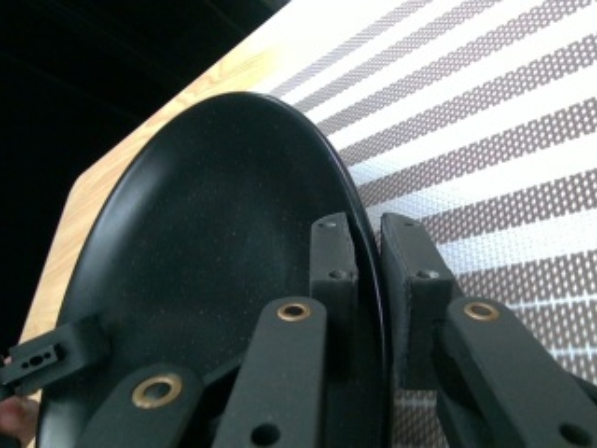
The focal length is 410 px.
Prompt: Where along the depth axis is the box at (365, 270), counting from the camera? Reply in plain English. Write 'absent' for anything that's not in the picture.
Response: absent

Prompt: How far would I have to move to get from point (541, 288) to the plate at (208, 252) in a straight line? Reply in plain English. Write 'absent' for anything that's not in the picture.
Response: I'd say 14.2 cm.

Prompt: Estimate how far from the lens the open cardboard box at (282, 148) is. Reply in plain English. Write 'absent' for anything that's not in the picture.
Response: absent

